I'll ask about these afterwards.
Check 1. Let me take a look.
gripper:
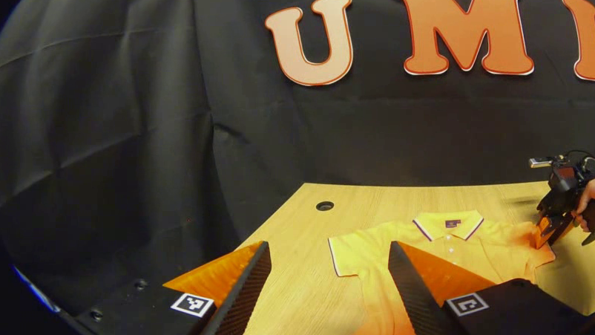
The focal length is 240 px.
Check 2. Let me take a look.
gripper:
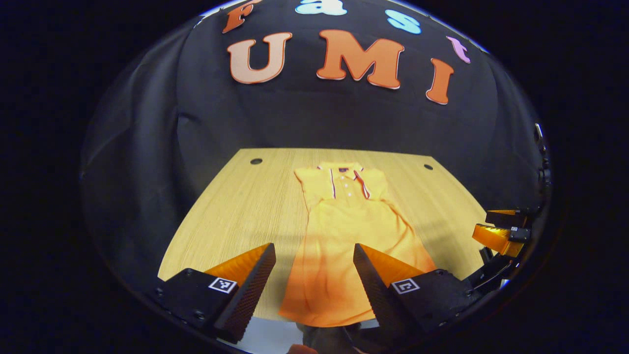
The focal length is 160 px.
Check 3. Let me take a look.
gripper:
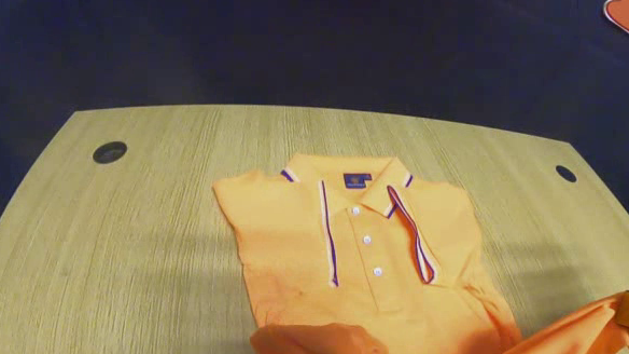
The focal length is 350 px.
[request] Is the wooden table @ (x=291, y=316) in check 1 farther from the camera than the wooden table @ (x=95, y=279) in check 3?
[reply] Yep.
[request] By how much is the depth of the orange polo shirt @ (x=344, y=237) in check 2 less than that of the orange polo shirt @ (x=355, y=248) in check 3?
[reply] 6.4 centimetres.
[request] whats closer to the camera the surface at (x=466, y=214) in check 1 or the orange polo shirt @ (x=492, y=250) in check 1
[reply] The orange polo shirt @ (x=492, y=250) in check 1.
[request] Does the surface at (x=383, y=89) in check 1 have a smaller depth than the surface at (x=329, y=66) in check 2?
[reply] Nope.
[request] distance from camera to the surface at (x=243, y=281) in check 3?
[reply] 33.0 centimetres.
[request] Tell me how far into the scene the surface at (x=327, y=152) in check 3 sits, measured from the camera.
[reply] 52.9 centimetres.
